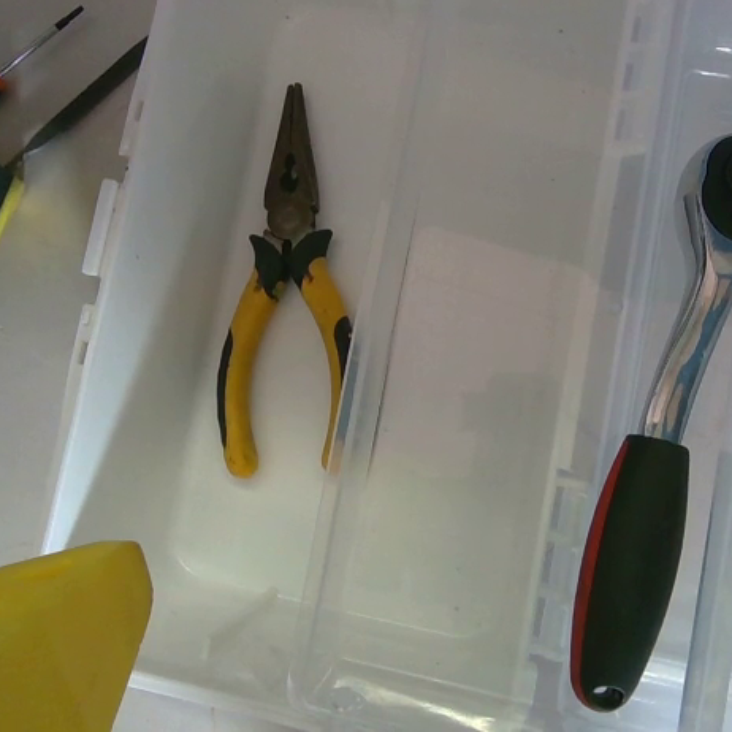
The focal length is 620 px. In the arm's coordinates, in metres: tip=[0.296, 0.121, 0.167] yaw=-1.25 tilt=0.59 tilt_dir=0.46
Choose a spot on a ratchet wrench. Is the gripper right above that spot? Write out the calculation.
Ratchet wrench: at (693, 320)
Spot straight below the gripper: (482, 482)
Error right in the picture ~ 0.057 m
Error up in the picture ~ 0.050 m
Picture right, in the arm's axes = (cos(yaw), sin(yaw)) = (cos(-1.25), sin(-1.25)) = (0.315, -0.949)
Picture up, in the arm's axes = (-sin(yaw), cos(yaw)) = (0.949, 0.315)
Move = error right * picture right + error up * picture up = 0.057 * (0.315, -0.949) + 0.050 * (0.949, 0.315) = (0.065, -0.038) m
Target = tip + move = (0.296, 0.121) + (0.065, -0.038) = (0.361, 0.083) m
Length of the move = sqrt(0.065**2 + (-0.038)**2) = 0.075 m
Lined up (within 0.02 m)? 0.075 >= 0.02, so no
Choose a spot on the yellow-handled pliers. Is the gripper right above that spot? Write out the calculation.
Yellow-handled pliers: at (290, 194)
Spot straight below the gripper: (482, 482)
Error right in the picture ~ -0.078 m
Error up in the picture ~ 0.115 m
Picture right, in the arm's axes = (cos(yaw), sin(yaw)) = (cos(-1.25), sin(-1.25)) = (0.315, -0.949)
Picture up, in the arm's axes = (-sin(yaw), cos(yaw)) = (0.949, 0.315)
Move = error right * picture right + error up * picture up = -0.078 * (0.315, -0.949) + 0.115 * (0.949, 0.315) = (0.085, 0.110) m
Target = tip + move = (0.296, 0.121) + (0.085, 0.110) = (0.381, 0.231) m
Length of the move = sqrt(0.085**2 + 0.110**2) = 0.139 m
Lined up (within 0.02 m)? 0.139 >= 0.02, so no
